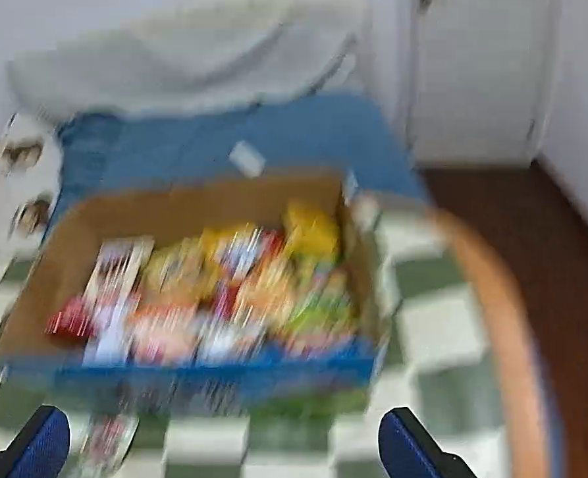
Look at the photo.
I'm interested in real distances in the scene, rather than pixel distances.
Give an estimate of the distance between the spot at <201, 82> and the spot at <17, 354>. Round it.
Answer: ~1.5 m
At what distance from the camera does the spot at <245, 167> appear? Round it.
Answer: ~1.3 m
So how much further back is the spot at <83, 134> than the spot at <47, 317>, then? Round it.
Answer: ~1.1 m
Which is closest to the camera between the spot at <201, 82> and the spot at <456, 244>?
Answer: The spot at <456, 244>
